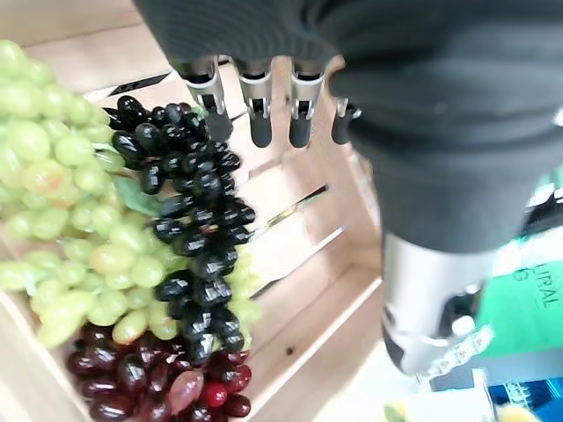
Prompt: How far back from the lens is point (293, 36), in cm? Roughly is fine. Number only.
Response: 6

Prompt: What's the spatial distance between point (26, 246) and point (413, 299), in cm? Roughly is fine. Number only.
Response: 26

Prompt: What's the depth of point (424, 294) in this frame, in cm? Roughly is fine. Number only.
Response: 7

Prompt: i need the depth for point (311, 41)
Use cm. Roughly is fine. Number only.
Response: 6

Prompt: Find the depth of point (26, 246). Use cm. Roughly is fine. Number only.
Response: 20

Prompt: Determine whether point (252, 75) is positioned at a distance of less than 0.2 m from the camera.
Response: Yes

